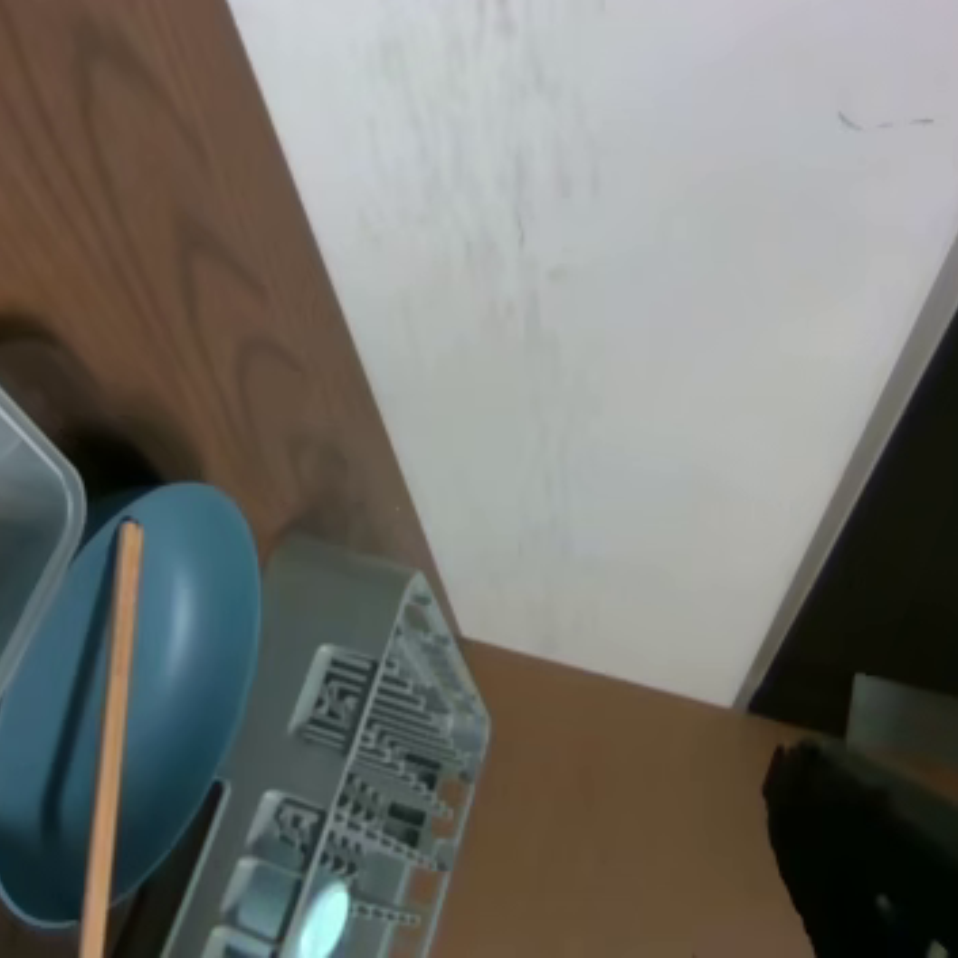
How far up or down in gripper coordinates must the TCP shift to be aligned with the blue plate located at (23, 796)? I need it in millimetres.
The TCP, moving up or down in the gripper's own frame to center on the blue plate located at (23, 796), needs to go 242 mm down.
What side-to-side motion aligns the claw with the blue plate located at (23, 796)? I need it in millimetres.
Roughly 152 mm to the left for the blue plate located at (23, 796).
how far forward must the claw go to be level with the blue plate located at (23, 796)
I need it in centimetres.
22.8 cm in the pointing direction.
